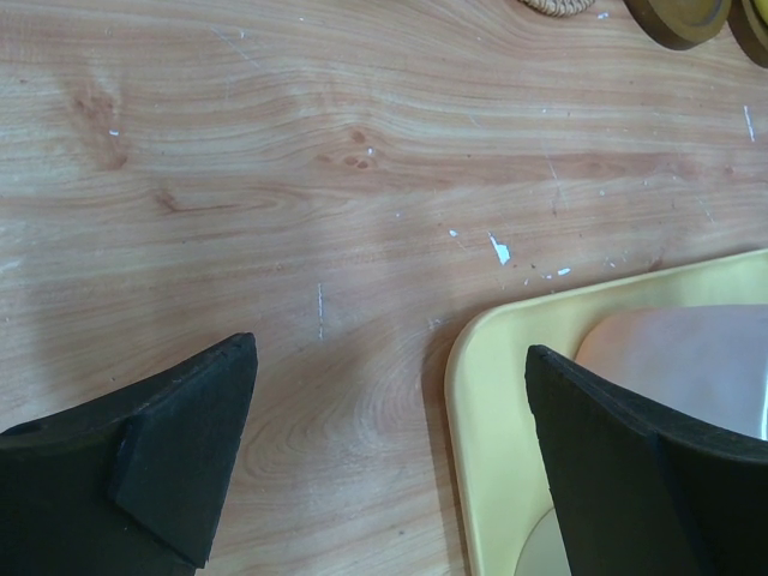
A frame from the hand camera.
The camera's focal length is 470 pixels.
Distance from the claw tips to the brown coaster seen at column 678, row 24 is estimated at 11.1 in.
